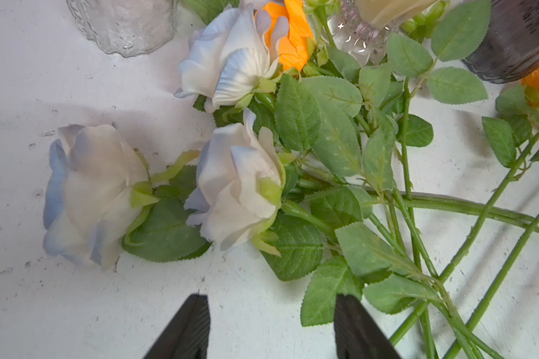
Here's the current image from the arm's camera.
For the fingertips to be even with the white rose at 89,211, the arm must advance 5.5 centimeters.
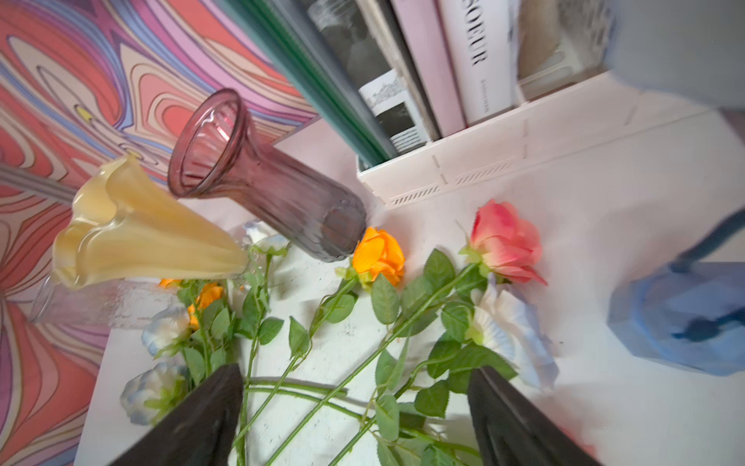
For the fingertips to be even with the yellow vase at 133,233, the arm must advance 17.9 centimeters.
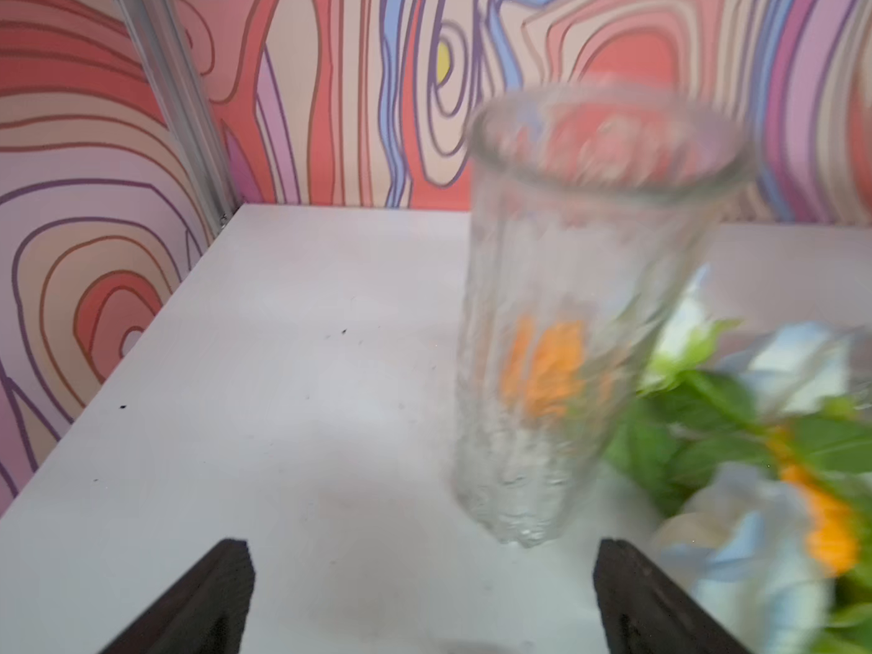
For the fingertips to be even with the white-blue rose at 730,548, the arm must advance 4.4 centimeters.
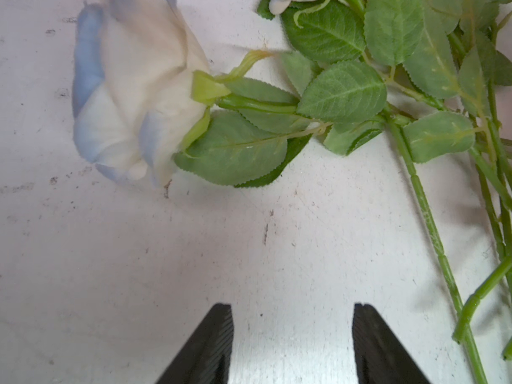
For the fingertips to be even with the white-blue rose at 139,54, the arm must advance 3.7 centimeters.
